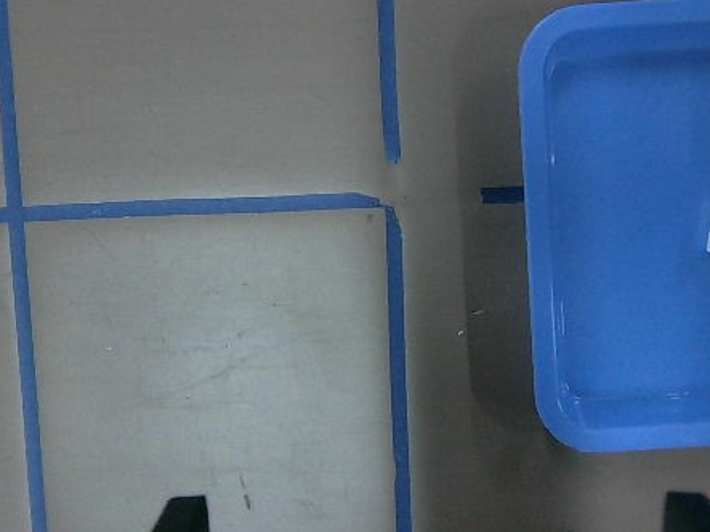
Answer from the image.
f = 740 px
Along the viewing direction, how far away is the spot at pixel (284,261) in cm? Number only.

47.3

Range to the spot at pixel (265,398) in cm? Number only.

48.4

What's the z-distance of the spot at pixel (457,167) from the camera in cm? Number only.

46.0

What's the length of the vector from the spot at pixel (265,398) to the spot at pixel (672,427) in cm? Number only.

25.1

